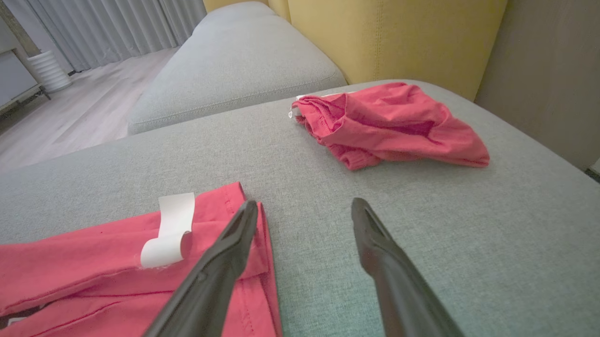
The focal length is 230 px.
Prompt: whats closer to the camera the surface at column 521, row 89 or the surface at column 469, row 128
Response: the surface at column 469, row 128

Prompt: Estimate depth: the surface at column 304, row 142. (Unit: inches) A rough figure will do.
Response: about 11 inches

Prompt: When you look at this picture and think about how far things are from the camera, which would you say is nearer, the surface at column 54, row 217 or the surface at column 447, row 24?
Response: the surface at column 54, row 217

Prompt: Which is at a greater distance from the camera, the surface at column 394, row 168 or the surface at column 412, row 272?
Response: the surface at column 394, row 168

